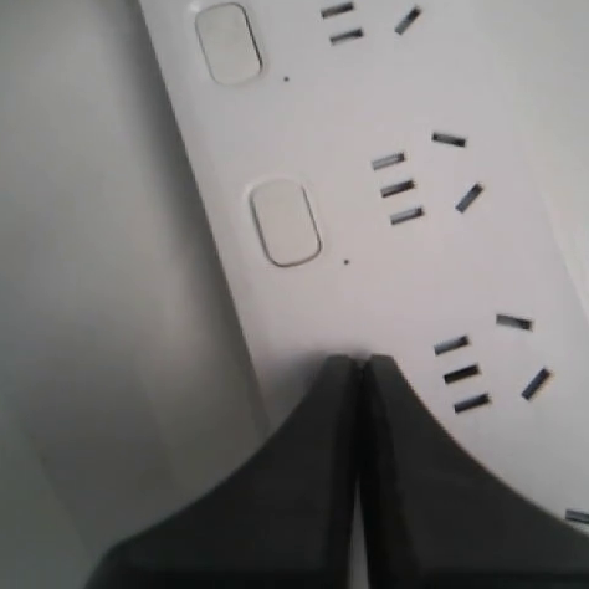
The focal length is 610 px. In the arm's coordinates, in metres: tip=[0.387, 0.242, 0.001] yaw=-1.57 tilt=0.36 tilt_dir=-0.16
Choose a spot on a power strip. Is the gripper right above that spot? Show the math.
Power strip: at (377, 216)
Where the gripper would land: (354, 416)
Offset right in the image: about 0.004 m
Offset up in the image: about 0.043 m
Image right, in the arm's axes = (cos(yaw), sin(yaw)) = (cos(-1.57), sin(-1.57)) = (0.001, -1.000)
Image up, in the arm's axes = (-sin(yaw), cos(yaw)) = (1.000, 0.001)
Move = offset right * image right + offset up * image up = 0.004 * (0.001, -1.000) + 0.043 * (1.000, 0.001) = (0.043, -0.004) m
New position = tip + move = (0.387, 0.242) + (0.043, -0.004) = (0.430, 0.238) m
Distance to move = sqrt(0.043^2 + (-0.004)^2) = 0.043 m
Lined up (within 0.02 m)? 0.043 >= 0.02, so no
